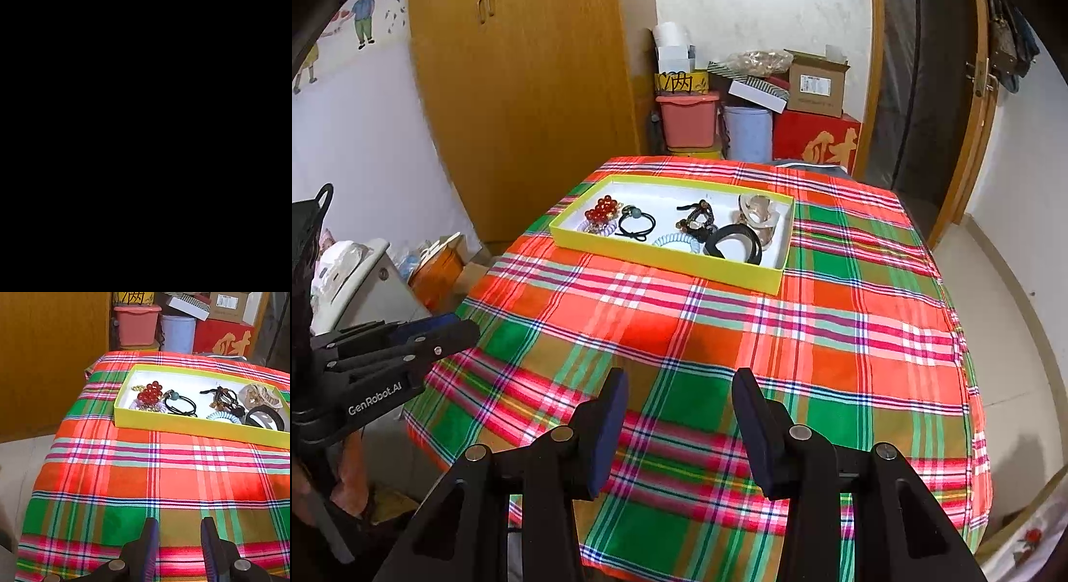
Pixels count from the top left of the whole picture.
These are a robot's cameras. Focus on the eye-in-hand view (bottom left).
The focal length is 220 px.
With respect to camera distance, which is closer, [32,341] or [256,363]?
[32,341]

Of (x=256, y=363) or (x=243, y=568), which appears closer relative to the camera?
(x=243, y=568)

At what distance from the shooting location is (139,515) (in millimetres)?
207

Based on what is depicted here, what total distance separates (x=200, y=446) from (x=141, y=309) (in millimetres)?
864

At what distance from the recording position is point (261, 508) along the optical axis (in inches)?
8.20

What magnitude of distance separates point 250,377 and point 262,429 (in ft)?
0.814

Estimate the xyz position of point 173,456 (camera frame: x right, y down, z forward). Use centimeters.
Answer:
(3.5, 2.4, 26.7)

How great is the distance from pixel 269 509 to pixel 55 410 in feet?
3.055

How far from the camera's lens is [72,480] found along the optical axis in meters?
0.237

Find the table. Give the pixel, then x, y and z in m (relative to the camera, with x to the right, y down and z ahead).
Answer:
[184, 474], at (0.045, 0.043, 0.245)

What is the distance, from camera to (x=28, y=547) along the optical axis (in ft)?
0.573

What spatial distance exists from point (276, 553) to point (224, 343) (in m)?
1.272

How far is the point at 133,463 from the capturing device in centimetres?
25.6

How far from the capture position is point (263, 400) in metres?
0.316

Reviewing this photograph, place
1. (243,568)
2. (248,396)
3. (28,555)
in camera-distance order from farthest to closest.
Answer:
(248,396), (28,555), (243,568)

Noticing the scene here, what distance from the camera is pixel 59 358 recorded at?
2.503 feet

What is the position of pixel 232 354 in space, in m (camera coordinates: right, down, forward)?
(0.534, -0.551, 1.238)

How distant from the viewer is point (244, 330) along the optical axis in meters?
1.129
